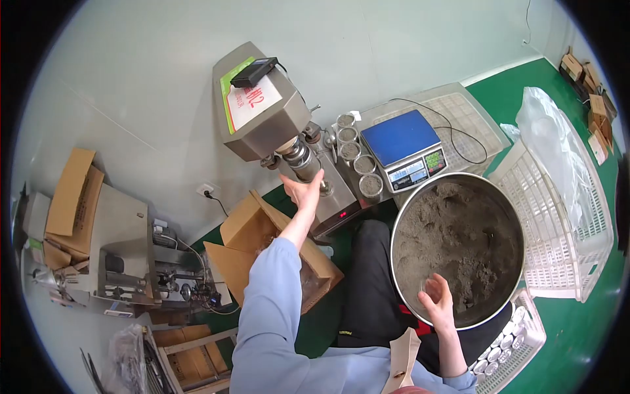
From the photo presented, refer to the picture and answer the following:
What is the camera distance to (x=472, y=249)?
62.1 cm

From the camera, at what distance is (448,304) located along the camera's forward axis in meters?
0.359

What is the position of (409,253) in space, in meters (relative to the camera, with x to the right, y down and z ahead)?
(0.380, 0.202, 0.785)

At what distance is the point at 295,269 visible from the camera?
0.438 m

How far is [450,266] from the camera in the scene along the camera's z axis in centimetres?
70.4

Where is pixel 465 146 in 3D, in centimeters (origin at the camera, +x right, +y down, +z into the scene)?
(66.8, -26.9, 72.6)

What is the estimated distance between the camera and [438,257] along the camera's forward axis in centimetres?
75.0

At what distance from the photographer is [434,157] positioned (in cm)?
67.0

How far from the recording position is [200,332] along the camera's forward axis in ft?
3.757

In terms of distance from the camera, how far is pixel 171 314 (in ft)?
3.749

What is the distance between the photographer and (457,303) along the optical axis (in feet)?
2.066

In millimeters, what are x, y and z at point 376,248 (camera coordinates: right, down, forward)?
(161, 121, 546)
